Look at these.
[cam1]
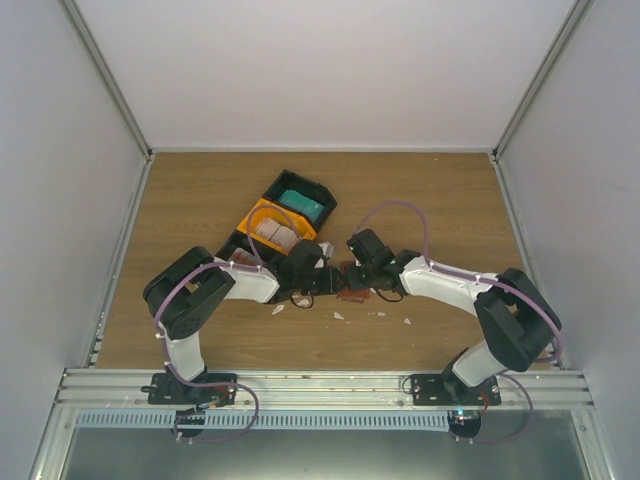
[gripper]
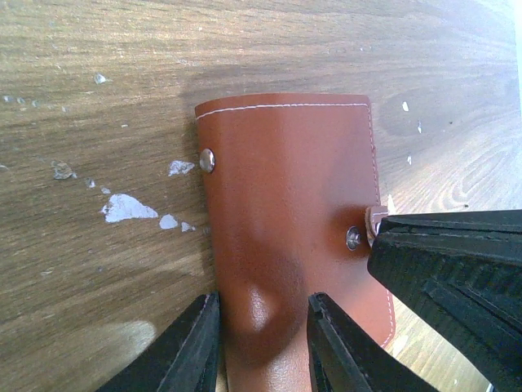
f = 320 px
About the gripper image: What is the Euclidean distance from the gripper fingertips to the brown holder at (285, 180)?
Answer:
It's 40 mm.
